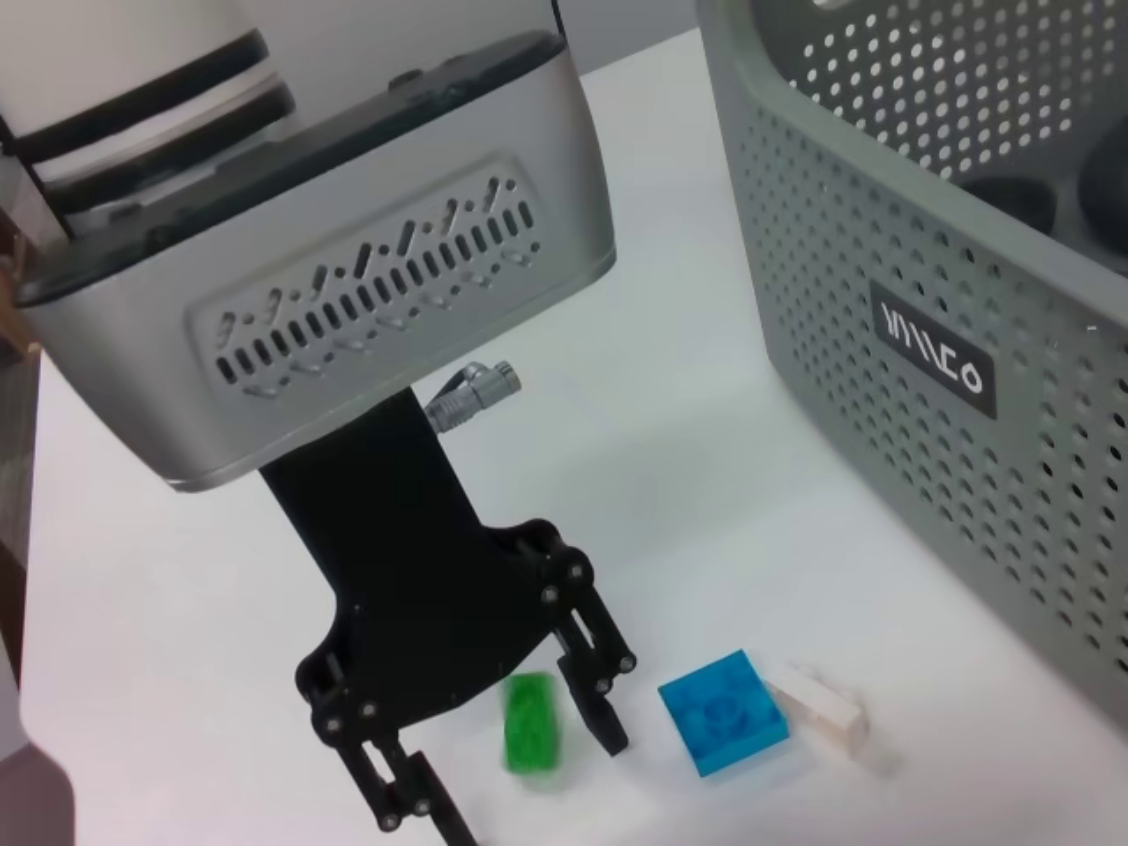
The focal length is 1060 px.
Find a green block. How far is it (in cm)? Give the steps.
Position in the image: (531, 723)
Endpoints: (530, 674), (534, 774)
Size in the image = √((534 − 530)² + (774 − 674)²) = 100 px
True size ≈ 3.4 cm
Distance from the camera = focal length × true size ÷ size in the image = 1060 × 3.4 ÷ 100 = 36.0 cm
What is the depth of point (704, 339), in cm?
50.4
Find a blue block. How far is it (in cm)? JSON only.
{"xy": [721, 711], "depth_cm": 34.0}
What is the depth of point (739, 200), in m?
0.41
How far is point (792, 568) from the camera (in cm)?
38.8
